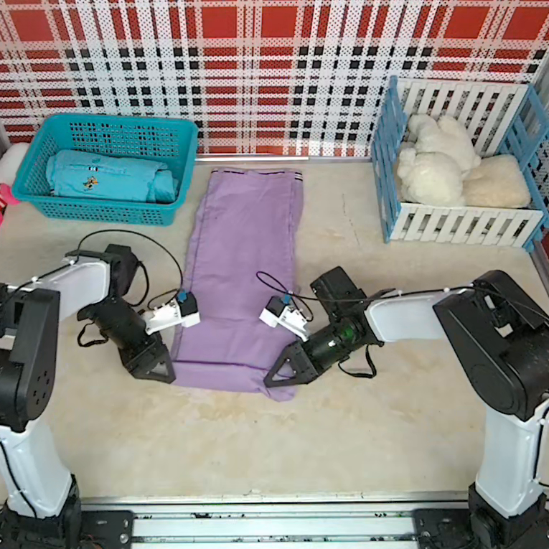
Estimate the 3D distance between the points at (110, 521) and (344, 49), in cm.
92.9
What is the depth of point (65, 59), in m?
1.080
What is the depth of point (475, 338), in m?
0.528
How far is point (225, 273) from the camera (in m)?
1.028
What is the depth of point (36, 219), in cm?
113.5
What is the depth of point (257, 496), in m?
0.803
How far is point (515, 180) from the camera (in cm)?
108.9
